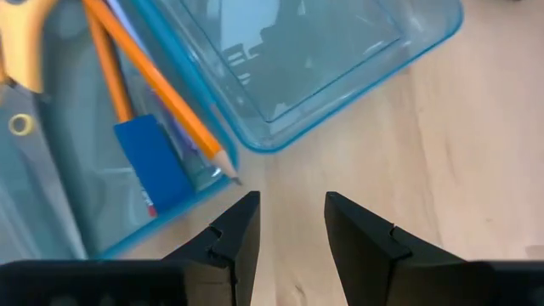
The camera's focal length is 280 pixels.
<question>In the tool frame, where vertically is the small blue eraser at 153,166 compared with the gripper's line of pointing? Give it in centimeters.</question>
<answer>Up by 0.3 centimetres.</answer>
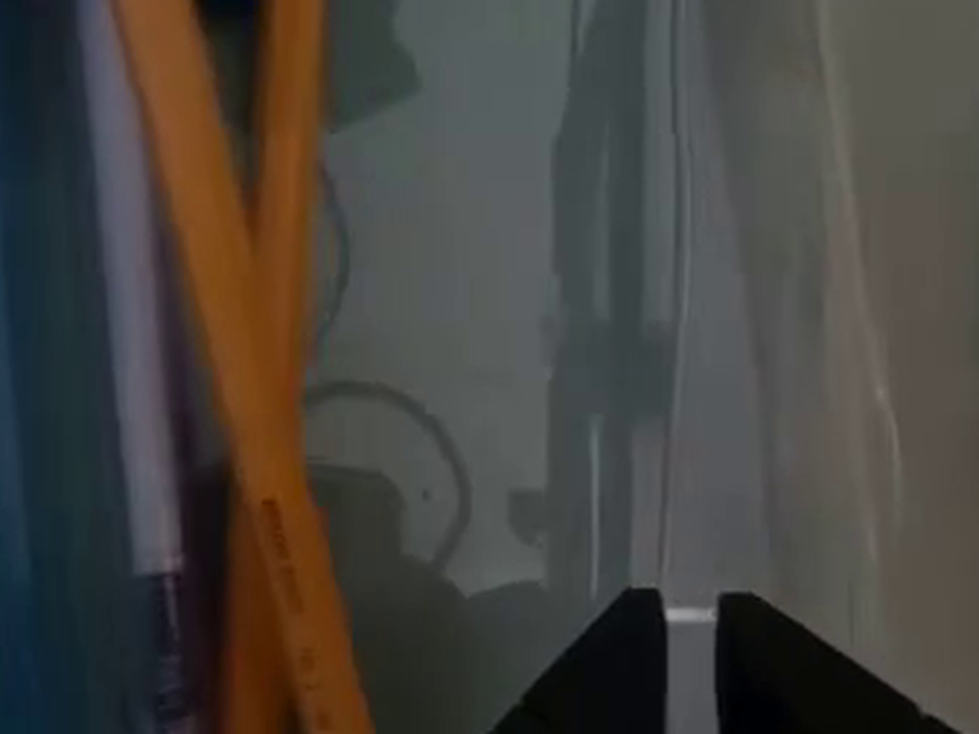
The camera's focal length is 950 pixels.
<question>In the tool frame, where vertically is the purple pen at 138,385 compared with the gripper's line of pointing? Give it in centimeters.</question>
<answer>Up by 2.9 centimetres.</answer>
